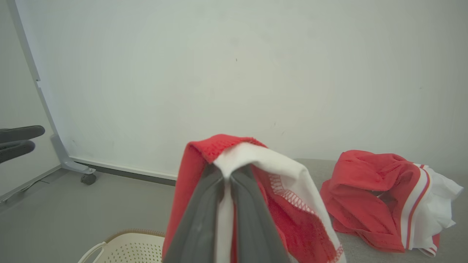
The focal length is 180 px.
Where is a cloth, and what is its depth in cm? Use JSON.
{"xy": [387, 196], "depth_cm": 27.3}
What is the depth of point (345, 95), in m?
0.548
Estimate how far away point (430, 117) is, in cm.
51.2
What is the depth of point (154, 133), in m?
0.776
